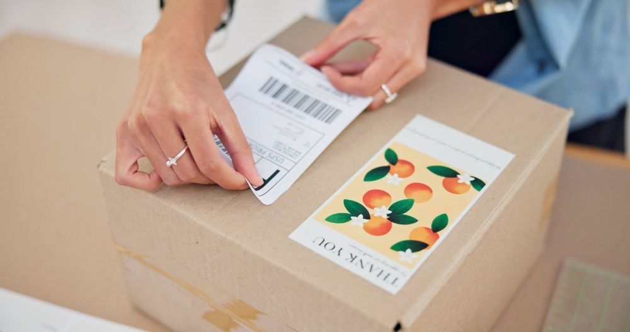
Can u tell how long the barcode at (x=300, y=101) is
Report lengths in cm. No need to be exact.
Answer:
Approximately 6 cm.
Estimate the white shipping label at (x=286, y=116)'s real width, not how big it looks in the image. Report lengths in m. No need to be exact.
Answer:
Approximately 0.11 m.
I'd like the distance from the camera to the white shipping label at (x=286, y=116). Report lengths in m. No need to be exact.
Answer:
Approximately 0.73 m.
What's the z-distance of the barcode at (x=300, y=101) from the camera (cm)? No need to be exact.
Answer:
Approximately 75 cm.
